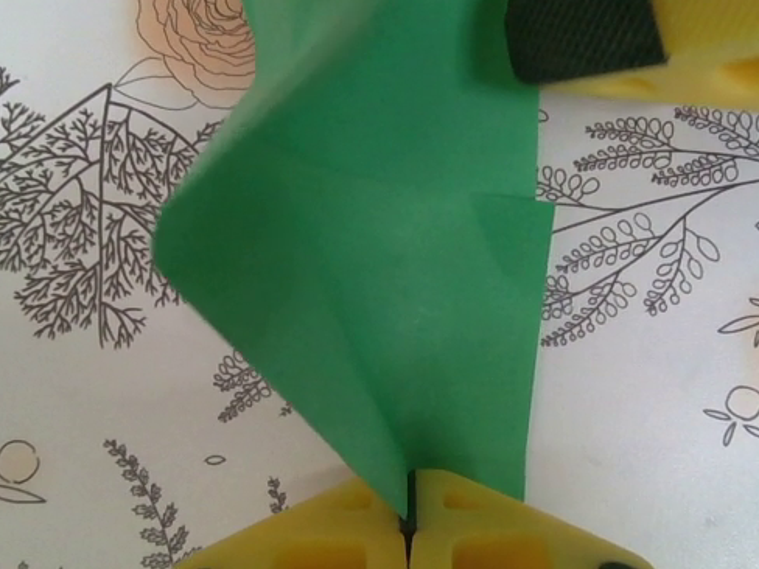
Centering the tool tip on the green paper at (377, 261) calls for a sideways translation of 0.5 centimetres left.
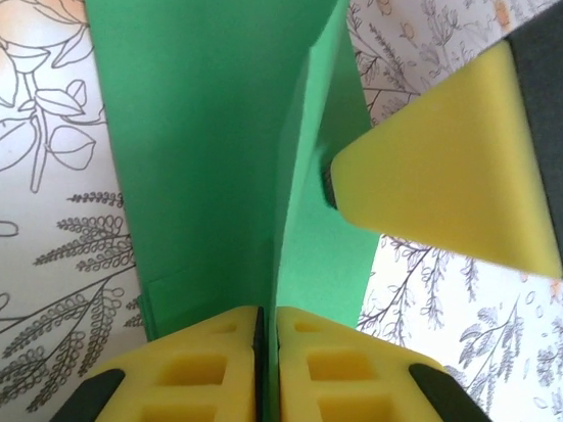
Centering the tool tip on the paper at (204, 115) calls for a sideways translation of 1.5 centimetres left.
